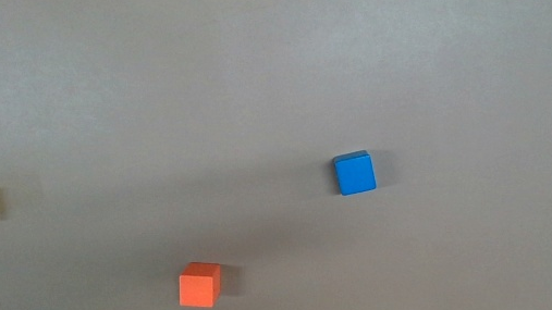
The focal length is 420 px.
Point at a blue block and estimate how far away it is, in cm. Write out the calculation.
Position in the image: (354, 166)
Edges: (351, 154), (359, 192)
Size in pixels = √((359 − 351)² + (192 − 154)²) = 39 px
True size ≈ 5.4 cm
Distance = focal length × true size / size in pixels = 420 × 5.4 / 39 = 58.2 cm
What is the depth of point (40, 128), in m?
0.608
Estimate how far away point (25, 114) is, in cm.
60.3
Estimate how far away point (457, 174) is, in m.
0.631
